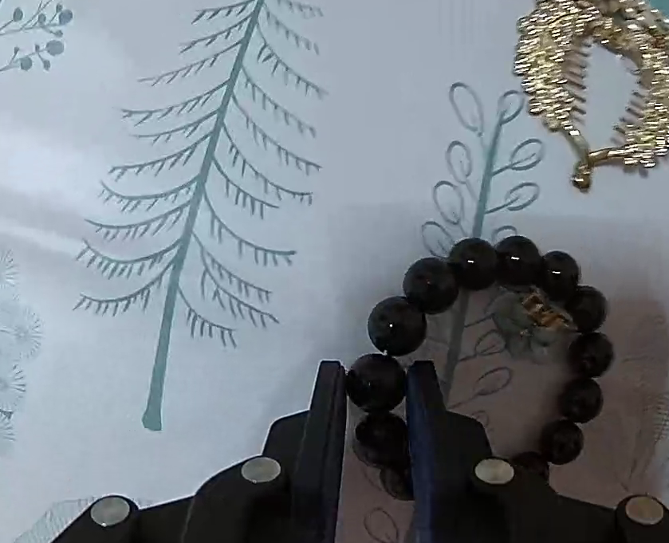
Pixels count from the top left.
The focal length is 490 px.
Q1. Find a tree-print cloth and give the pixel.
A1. (130, 112)

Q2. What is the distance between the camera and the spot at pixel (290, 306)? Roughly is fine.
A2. 14 centimeters

